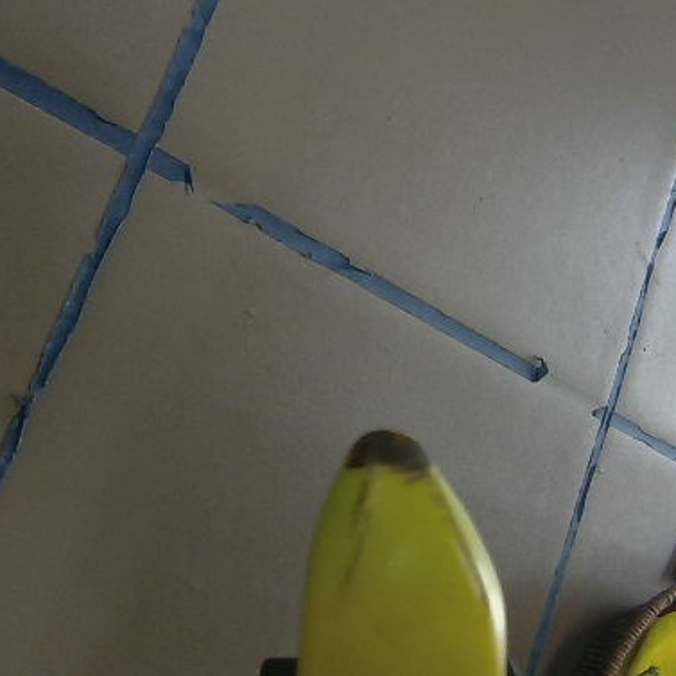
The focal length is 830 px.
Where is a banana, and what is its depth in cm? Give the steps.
Position in the image: (402, 590)
Edge pixels: (311, 557), (488, 557)
Size in the image = 488 - 311 = 177 px
Physical size ≈ 3.0 cm
Depth = focal length * physical size / size in the image = 830 * 3.0 / 177 = 14.1 cm
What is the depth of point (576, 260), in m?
0.545
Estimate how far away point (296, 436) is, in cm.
40.9
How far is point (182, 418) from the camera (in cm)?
36.7
